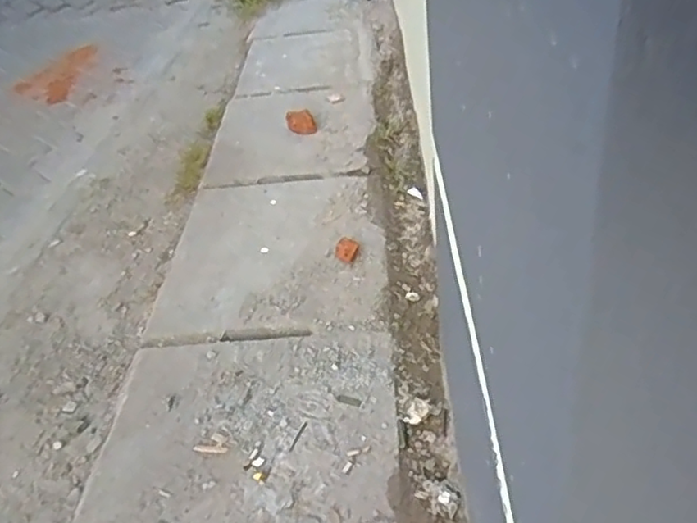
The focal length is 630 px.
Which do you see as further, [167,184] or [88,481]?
[167,184]

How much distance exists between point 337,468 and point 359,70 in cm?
154.3

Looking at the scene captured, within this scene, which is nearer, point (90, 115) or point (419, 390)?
point (419, 390)

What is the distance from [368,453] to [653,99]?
89.4 centimetres

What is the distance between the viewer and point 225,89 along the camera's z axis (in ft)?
7.33

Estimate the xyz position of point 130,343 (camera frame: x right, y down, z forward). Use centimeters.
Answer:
(-43.9, 16.5, 126.5)

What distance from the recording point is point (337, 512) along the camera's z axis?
0.91 m

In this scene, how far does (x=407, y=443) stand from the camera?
99.7 cm

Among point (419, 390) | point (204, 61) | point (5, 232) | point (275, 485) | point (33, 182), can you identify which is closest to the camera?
point (275, 485)

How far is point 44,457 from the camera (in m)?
1.06

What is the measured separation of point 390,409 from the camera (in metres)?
1.05

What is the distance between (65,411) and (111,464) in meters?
0.20

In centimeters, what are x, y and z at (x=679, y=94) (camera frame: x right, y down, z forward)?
(8.6, -4.4, 16.3)

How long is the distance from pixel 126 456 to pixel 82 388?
0.760 ft

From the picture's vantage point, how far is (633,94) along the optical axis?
0.16m

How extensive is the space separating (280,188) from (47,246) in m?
0.60

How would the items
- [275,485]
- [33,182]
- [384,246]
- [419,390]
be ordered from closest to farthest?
[275,485], [419,390], [384,246], [33,182]

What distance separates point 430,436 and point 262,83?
1509 mm

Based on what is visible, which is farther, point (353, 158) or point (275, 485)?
point (353, 158)

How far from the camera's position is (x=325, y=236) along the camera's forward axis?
144.4 centimetres

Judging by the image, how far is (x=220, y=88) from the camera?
7.362 ft

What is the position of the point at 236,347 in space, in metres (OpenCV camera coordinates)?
(-0.213, 0.163, 1.193)

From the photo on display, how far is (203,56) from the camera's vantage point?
2.49 meters
